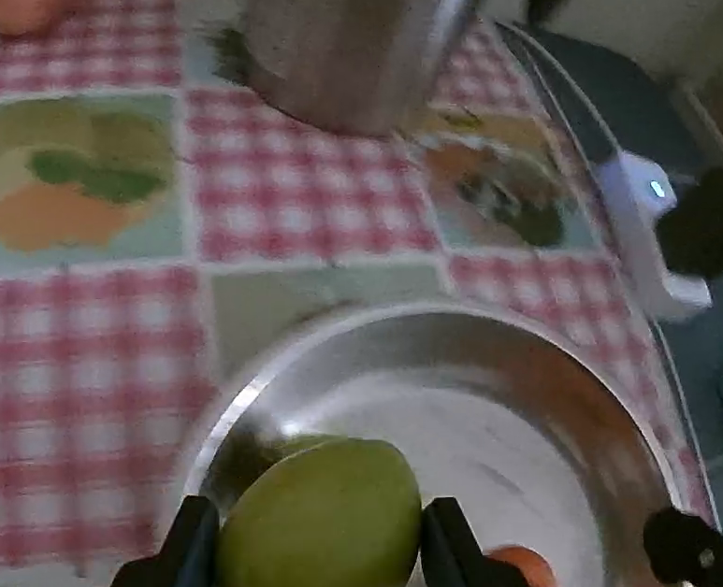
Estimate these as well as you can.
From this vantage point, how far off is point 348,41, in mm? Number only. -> 273
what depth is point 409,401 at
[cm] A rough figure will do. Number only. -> 25
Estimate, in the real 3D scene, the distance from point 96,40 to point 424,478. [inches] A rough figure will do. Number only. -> 12
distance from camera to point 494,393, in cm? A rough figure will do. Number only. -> 26
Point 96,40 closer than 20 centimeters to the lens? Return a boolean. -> False
